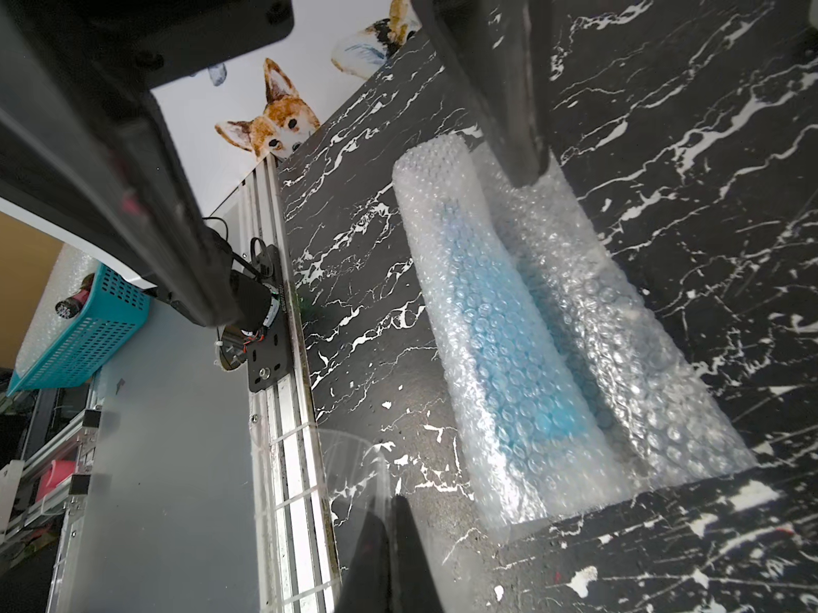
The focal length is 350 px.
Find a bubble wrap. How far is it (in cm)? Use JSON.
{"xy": [546, 469], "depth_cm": 19.3}
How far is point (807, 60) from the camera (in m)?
0.24
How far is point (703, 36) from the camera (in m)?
0.28
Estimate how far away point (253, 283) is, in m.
0.44
